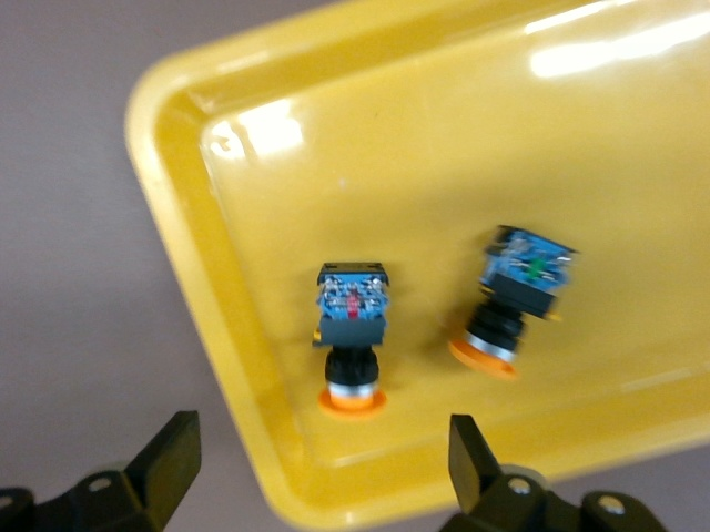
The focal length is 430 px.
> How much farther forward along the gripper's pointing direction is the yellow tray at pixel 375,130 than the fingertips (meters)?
Along where the gripper points, the separation between its tips and the yellow tray at pixel 375,130 is 0.079 m.
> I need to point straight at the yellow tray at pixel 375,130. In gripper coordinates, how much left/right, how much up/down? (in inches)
To line the gripper up with the yellow tray at pixel 375,130 in its own frame, it should move 0.8 in right and 4.9 in up.
